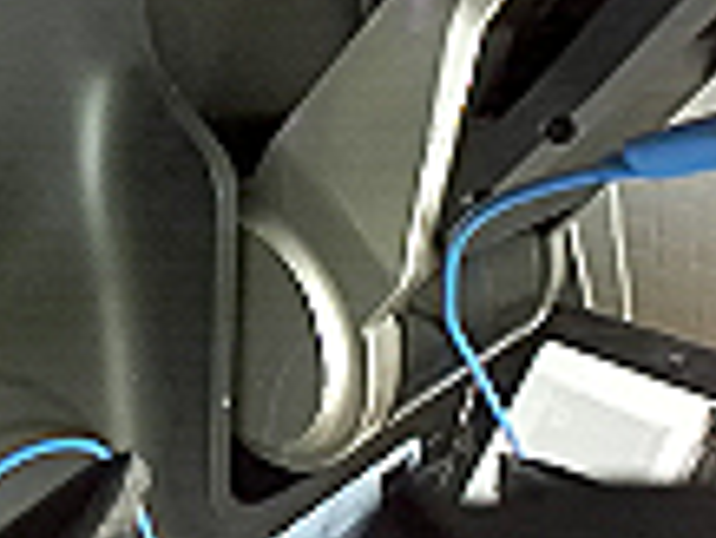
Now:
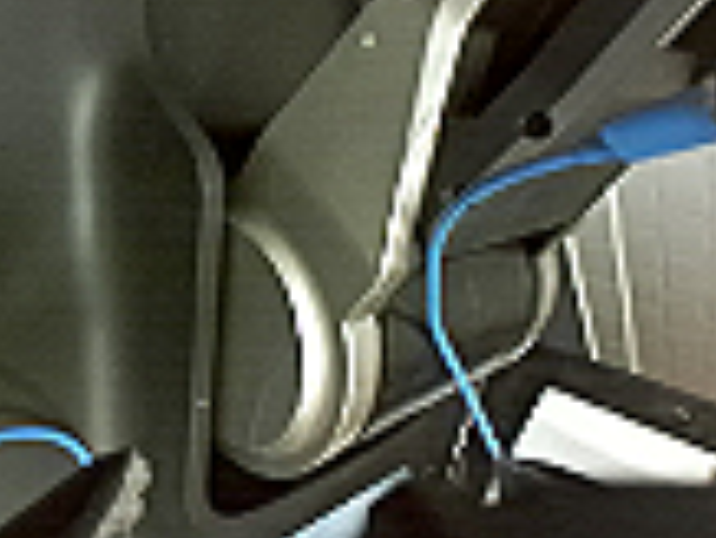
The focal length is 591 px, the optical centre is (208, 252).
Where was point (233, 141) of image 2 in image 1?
[241, 127]
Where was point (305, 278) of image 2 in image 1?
[325, 284]
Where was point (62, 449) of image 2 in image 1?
[88, 454]
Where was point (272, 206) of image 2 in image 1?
[289, 213]
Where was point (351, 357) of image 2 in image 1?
[371, 356]
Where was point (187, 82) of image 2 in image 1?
[189, 74]
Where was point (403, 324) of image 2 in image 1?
[422, 320]
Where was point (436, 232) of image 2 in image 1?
[456, 238]
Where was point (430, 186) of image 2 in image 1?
[449, 192]
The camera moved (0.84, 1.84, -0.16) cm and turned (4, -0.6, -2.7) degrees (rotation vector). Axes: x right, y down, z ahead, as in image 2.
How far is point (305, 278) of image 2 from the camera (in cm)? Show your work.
In image 1: (325, 284)
Lens distortion: small
Without the rotation = (325, 284) rotated by (-4, 0.6, 2.7) degrees = (330, 331)
Disparity in y = 331 - 278 = 53 px
Pixels from centre = 331 - 252 = 79 px
Depth = (focal length * move down - pixels from centre * move ahead) / disparity = (591 * 1.84 - 79 * (-0.16)) / 53 = (1087.44 - (-12.64)) / 53 = 1100.08 / 53 = 20.8 cm
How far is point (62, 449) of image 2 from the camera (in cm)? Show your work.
In image 1: (88, 454)
Lens distortion: small
Without the rotation = (88, 454) rotated by (-4, 0.6, 2.7) degrees = (81, 495)
Disparity in y = 495 - 449 = 46 px
Pixels from centre = 495 - 252 = 243 px
Depth = (focal length * move down - pixels from centre * move ahead) / disparity = (591 * 1.84 - 243 * (-0.16)) / 46 = (1087.44 - (-38.88)) / 46 = 1126.32 / 46 = 24.5 cm
